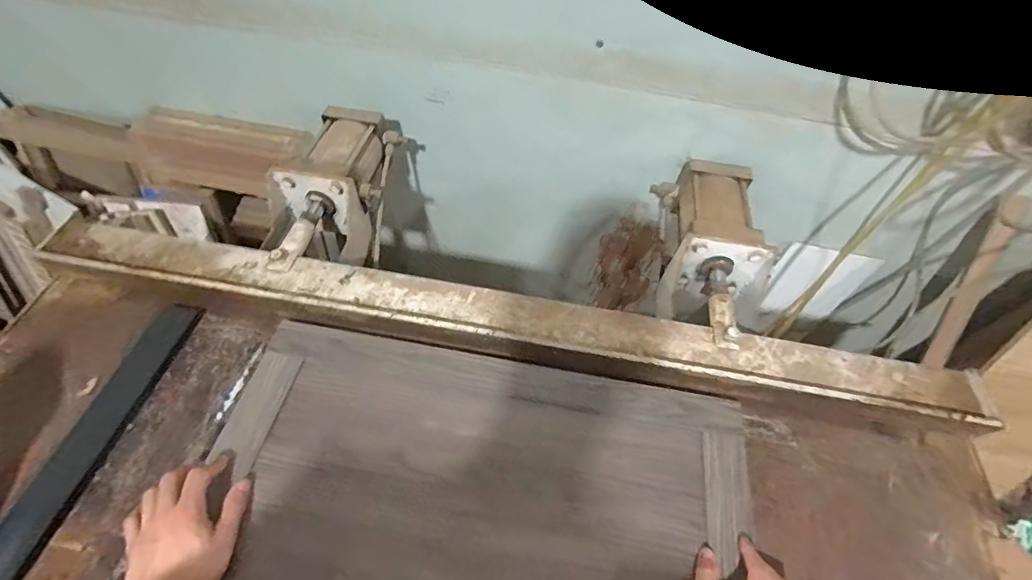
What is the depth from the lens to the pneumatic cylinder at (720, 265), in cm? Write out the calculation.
Edge pixels: (712, 161), (719, 347)
Actual size across the line of sight ≈ 31.3 cm
Size in the image = √((719 − 712)² + (347 − 161)²) = 186 px
Focal length ≈ 440 px
Distance = focal length × actual size / size in the image = 440 × 31.3 / 186 = 74.0 cm
